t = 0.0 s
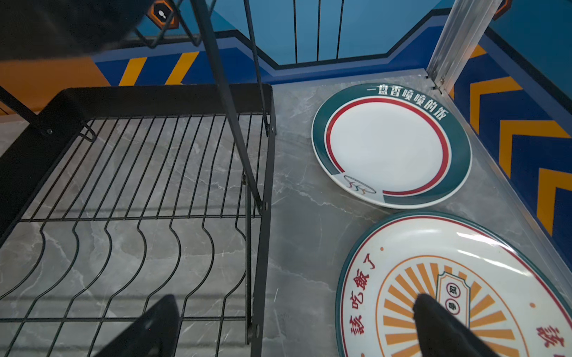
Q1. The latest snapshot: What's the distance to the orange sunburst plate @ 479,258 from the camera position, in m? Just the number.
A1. 0.233

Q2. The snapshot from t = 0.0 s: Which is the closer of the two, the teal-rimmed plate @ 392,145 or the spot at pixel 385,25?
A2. teal-rimmed plate @ 392,145

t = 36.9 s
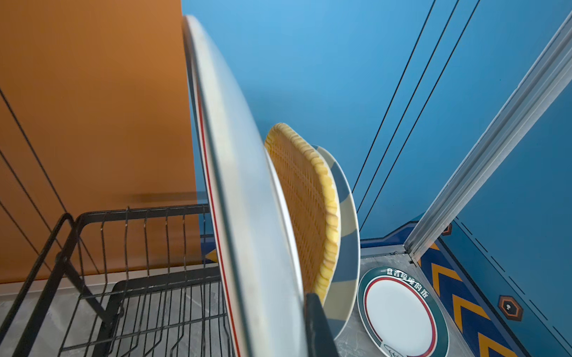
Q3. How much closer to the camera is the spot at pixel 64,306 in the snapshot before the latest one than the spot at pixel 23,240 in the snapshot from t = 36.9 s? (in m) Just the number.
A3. 0.185

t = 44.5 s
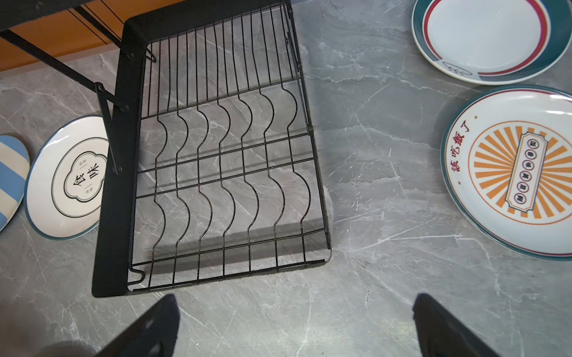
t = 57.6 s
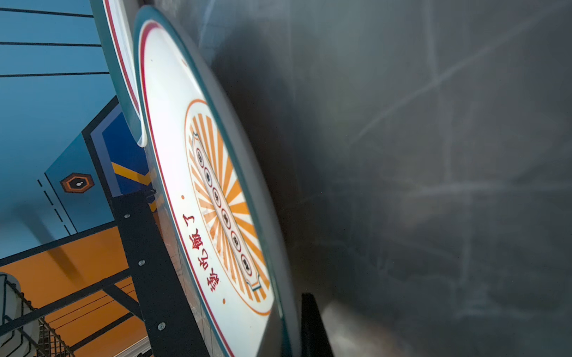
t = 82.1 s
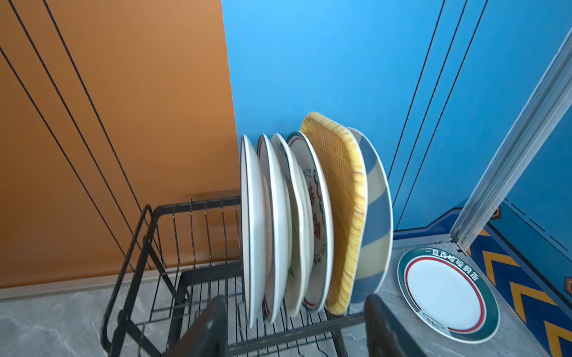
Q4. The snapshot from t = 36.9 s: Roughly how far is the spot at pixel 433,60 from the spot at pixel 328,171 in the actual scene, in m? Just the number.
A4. 0.322

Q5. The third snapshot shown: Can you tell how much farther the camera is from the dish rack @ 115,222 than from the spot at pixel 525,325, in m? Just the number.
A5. 0.078

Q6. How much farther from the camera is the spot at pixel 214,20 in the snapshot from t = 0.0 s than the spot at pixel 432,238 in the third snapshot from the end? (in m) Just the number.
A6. 0.060

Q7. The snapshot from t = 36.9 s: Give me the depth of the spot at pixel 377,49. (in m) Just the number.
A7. 0.338

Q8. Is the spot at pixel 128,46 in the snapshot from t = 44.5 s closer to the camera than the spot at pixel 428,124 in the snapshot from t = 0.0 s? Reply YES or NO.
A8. NO.

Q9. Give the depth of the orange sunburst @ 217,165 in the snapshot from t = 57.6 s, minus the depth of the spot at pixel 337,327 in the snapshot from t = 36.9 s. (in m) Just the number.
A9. -0.063

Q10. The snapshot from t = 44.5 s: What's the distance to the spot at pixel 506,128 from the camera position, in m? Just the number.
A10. 0.301

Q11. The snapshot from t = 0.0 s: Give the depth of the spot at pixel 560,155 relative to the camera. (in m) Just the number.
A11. 0.269

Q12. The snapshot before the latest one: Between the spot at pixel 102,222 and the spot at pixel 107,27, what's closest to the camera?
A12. spot at pixel 107,27

